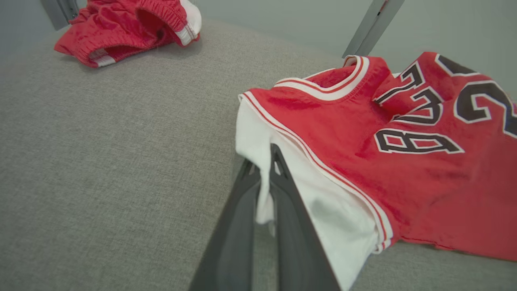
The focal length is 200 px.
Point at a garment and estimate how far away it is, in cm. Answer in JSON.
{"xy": [121, 27], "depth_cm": 21.4}
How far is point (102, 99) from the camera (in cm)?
18.5
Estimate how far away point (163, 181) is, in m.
0.151
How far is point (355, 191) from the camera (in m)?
0.145
